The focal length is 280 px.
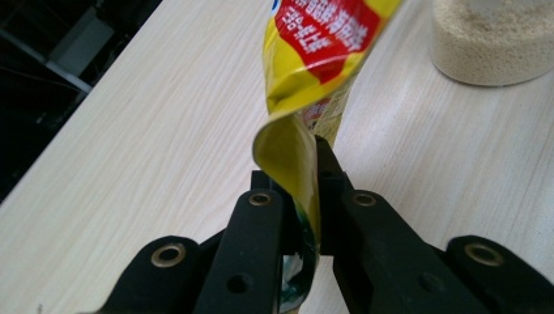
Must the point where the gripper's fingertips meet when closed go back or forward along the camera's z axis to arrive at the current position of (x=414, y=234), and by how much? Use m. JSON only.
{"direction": "back", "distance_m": 0.049}

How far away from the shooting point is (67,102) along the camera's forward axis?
1.591 m

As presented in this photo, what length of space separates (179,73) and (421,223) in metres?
0.311

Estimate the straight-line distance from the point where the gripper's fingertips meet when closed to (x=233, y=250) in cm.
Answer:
5.8

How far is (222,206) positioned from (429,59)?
0.200m

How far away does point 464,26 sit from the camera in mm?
166

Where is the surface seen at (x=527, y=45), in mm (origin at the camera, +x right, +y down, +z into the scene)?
(137, -61, 154)

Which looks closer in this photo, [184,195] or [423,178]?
[423,178]

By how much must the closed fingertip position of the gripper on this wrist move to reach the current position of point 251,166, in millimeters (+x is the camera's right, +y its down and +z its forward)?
(-32, 6, 131)

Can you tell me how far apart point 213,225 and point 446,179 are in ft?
0.565

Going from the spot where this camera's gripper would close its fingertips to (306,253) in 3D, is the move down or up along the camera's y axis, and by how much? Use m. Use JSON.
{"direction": "down", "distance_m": 0.024}

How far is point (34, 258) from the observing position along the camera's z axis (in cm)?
31.2

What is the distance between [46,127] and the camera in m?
1.538

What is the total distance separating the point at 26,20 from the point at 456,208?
2.018 metres

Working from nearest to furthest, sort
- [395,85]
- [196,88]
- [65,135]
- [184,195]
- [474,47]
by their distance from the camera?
[474,47] → [395,85] → [184,195] → [196,88] → [65,135]

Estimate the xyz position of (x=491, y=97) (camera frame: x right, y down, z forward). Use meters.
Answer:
(0.141, -0.039, 0.185)

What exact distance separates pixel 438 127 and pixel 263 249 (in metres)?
0.177

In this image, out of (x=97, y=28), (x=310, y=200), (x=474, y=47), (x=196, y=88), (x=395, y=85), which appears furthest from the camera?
(x=97, y=28)

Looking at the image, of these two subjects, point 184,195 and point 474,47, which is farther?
point 184,195

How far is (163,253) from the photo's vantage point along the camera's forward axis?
6.1 cm

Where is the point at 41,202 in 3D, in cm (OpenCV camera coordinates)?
(-29.9, 5.7, 35.7)

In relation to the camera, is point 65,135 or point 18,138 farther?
point 18,138

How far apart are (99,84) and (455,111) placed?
18.46 inches

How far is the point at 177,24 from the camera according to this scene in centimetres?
41.5

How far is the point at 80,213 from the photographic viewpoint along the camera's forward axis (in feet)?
1.027

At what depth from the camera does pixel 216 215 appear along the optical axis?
236 mm

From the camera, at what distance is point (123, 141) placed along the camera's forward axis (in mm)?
339
